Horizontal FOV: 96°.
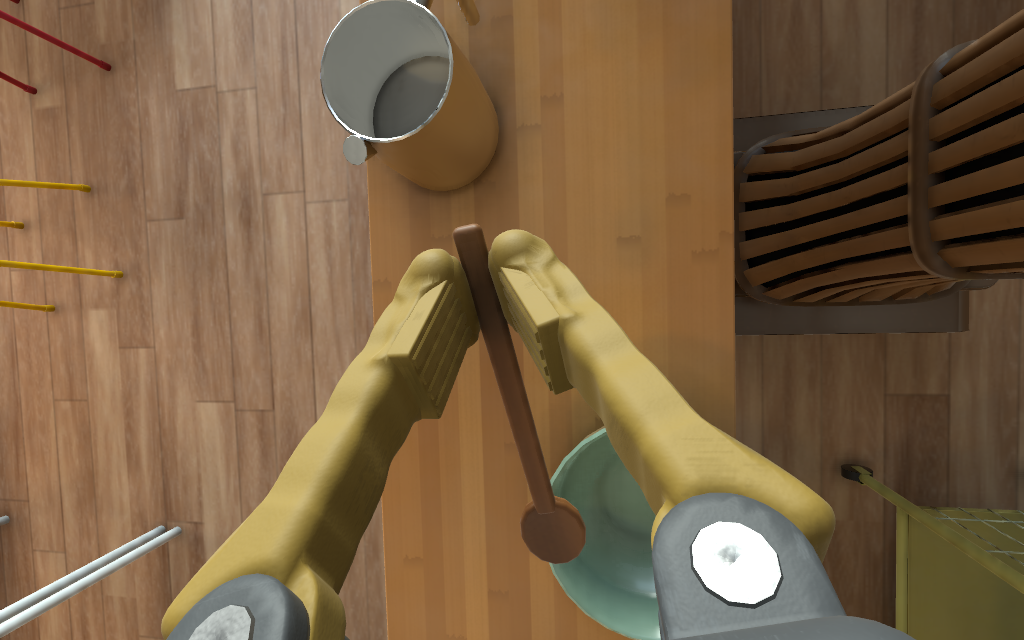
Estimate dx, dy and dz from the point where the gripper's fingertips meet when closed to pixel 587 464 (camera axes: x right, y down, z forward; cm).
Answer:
(6.0, 11.0, 18.2)

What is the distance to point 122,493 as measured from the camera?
4.791 ft

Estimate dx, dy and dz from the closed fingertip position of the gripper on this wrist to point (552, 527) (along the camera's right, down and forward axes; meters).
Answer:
(0.023, 0.088, 0.037)

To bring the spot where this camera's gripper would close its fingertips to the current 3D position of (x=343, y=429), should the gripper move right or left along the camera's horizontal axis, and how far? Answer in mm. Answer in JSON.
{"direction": "left", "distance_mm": 24}

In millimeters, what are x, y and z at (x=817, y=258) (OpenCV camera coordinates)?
(495, -100, 749)

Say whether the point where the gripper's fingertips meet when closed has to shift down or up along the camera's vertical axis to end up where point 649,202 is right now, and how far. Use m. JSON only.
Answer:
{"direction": "up", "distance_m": 0.070}

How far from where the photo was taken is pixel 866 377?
3.536 feet

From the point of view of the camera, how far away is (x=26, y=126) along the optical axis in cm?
145.3

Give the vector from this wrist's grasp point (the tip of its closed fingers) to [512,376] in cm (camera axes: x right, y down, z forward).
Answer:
(0.8, 2.8, 0.6)

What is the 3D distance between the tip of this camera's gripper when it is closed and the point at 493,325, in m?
0.013

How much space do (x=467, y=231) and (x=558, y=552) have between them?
130 millimetres

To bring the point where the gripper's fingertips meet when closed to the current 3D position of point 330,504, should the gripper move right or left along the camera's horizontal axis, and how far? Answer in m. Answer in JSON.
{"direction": "left", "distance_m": 0.023}

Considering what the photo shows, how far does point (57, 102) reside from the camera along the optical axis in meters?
1.428

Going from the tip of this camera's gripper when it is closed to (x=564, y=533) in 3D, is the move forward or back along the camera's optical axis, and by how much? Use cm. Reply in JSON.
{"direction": "forward", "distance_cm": 3.8}

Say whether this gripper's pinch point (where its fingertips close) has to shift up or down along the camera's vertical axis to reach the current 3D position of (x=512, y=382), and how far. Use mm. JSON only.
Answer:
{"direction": "down", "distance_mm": 30}

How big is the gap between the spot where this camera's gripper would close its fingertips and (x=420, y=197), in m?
0.237

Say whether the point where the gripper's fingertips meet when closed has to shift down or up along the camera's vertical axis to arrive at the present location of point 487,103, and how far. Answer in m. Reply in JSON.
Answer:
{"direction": "up", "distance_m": 0.131}

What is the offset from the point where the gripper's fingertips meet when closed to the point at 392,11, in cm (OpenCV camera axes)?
(-5.8, -16.0, 12.1)
